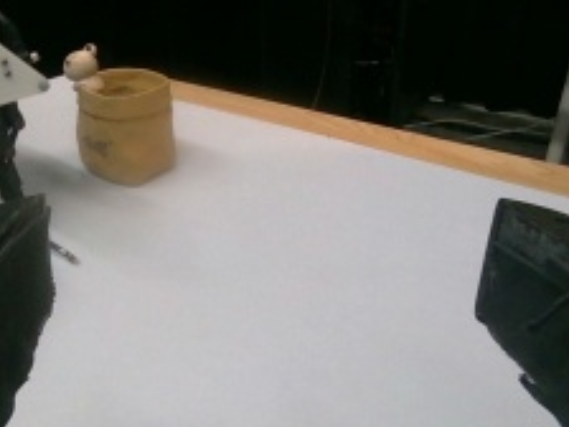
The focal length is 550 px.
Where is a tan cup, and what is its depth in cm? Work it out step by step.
Location: (125, 125)
Endpoints: (77, 127), (171, 127)
Apparent size = 171 − 77 = 94 px
Actual size ≈ 7.6 cm
Distance from the camera = focal length × actual size / apparent size = 550 × 7.6 / 94 = 44.5 cm
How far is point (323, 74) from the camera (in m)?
1.72
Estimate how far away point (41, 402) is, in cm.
26.4
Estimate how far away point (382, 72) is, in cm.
186.1
